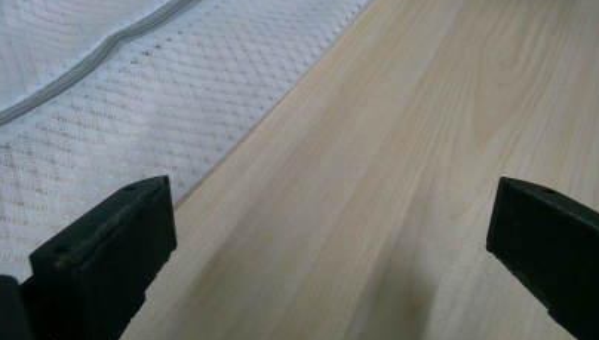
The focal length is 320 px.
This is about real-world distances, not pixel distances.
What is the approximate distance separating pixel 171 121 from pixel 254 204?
0.178 ft

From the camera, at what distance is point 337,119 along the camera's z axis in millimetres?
146

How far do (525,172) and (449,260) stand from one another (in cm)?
5.6

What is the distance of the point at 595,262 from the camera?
61 millimetres

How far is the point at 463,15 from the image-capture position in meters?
0.18

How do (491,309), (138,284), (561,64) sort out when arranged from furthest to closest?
(561,64) → (491,309) → (138,284)

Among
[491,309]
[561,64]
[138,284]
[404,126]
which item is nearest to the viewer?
[138,284]

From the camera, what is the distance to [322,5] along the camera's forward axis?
0.18 meters

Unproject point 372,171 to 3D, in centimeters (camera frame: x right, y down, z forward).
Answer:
(3.1, 0.1, 13.4)

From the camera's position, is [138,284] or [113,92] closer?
[138,284]

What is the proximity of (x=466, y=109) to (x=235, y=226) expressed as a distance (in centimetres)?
11.9

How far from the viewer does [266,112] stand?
0.476 feet

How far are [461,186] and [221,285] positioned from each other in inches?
4.02

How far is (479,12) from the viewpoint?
0.19m

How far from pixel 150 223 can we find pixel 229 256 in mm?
45

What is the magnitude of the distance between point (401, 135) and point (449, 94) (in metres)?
0.04

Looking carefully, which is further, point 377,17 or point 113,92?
point 377,17

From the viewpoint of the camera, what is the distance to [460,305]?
0.365 feet

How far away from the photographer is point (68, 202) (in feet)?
0.40

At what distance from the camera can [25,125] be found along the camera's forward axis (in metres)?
0.14

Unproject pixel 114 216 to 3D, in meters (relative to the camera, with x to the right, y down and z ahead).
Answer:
(-0.038, 0.010, 0.067)

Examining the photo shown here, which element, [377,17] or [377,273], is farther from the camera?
[377,17]

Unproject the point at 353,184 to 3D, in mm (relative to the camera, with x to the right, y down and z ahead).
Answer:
(22, 6, 131)
